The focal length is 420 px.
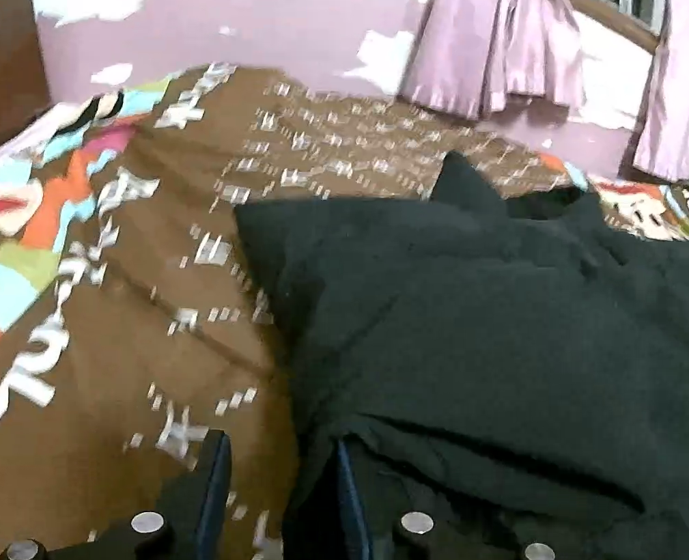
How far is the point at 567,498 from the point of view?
11.8cm

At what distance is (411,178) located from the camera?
18.45 inches

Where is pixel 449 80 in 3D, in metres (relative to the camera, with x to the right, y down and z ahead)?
(0.280, -0.506, 0.957)

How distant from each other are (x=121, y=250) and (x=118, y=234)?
0.030 metres

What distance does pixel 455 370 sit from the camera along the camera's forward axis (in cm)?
14.4

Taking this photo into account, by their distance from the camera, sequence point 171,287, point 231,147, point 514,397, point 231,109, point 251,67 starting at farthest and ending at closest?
1. point 251,67
2. point 231,109
3. point 231,147
4. point 171,287
5. point 514,397

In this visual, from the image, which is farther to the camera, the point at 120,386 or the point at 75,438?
the point at 120,386

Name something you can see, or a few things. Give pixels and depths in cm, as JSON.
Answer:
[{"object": "patterned bedspread", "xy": [110, 354], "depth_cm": 19.3}]

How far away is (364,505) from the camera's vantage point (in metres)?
0.079

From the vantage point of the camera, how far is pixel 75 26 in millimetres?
837

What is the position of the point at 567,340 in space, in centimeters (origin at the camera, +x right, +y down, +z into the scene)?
(9.1, 2.1, 15.1)

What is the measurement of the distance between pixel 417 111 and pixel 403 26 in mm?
270

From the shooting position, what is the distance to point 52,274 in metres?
0.303

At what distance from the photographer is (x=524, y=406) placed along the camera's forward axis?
133 millimetres

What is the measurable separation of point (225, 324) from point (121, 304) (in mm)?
73

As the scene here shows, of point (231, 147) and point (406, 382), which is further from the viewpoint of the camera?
point (231, 147)

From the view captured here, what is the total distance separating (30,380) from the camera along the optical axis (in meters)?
0.176

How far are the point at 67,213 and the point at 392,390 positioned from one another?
42.6 centimetres
